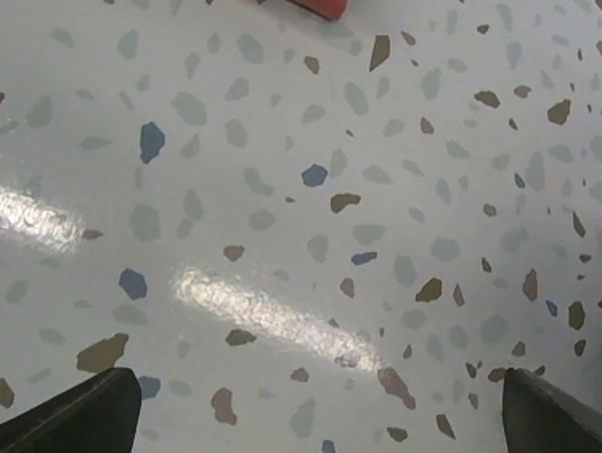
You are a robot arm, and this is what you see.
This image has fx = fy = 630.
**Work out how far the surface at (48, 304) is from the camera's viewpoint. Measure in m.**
roughly 0.302 m

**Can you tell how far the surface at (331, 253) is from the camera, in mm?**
roughly 350 mm

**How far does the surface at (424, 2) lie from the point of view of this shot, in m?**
roughly 0.402 m

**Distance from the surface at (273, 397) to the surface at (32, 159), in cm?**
roughly 16.6 cm

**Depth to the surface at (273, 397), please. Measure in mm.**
roughly 325 mm

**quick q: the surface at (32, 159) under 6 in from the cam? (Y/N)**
N

